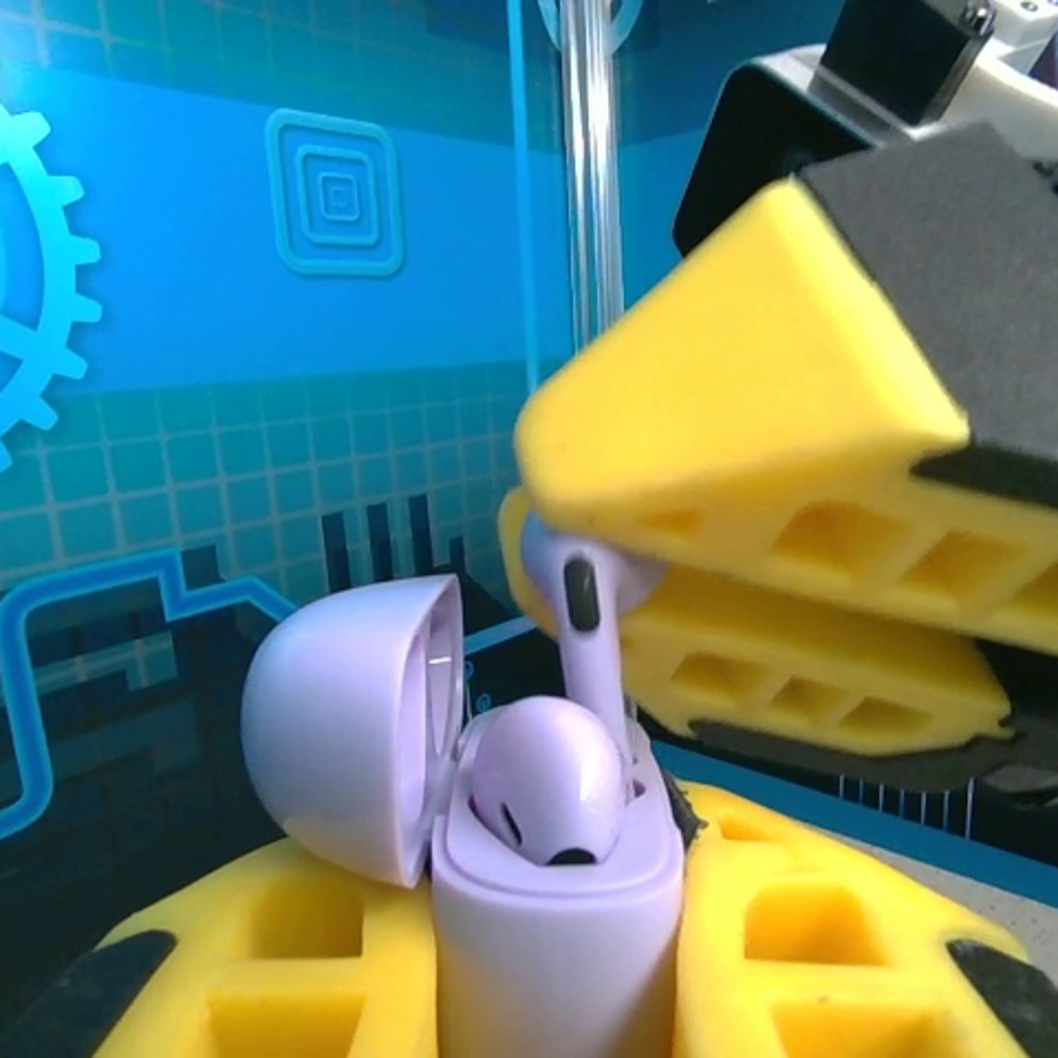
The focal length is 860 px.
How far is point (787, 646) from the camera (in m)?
0.098
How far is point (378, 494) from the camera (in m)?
0.706
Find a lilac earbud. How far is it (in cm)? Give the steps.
Position in the image: (547, 770)
Edges: (547, 697), (547, 865)
Apparent size = 865 − 697 = 168 px
Real size ≈ 1.2 cm
Distance from the camera = focal length × real size / apparent size = 860 × 1.2 / 168 = 6.1 cm
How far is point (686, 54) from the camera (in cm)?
75.5
